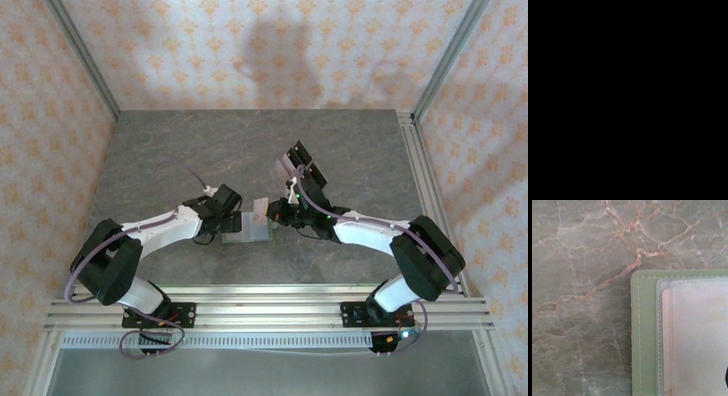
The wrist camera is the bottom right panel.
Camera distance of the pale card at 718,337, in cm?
11.8 centimetres
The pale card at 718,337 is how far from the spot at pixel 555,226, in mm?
103 millimetres
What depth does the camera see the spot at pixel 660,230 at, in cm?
12.2 centimetres
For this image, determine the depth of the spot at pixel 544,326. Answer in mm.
123 millimetres
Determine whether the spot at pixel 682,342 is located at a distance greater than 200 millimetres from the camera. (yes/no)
No
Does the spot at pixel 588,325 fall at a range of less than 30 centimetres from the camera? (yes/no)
Yes
